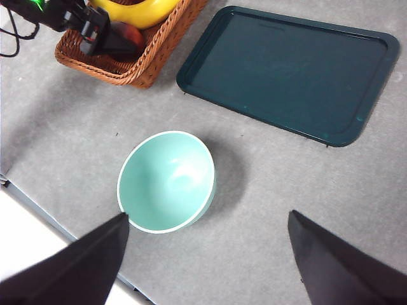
Question: What is the depth gap between the gripper fingertips and the dark green tray at [286, 70], along the approach direction only (centimetres)? Tell me briefly.
Answer: Looks like 29.7 cm.

Question: Estimate the left/right move needed to align the gripper with the teal bowl at [167, 181]. (in centimetres) Answer in a sentence.
Answer: I'd say 5.5 cm to the left.

Question: Is the gripper lined up with the dark green tray at [286, 70] to within 5 cm? Yes or no?
Answer: No

Question: In gripper-forward terms, how far away is the teal bowl at [167, 181] from the tips (centimetres)? Tell me briefly.
Answer: 22.9 cm along the approach axis.

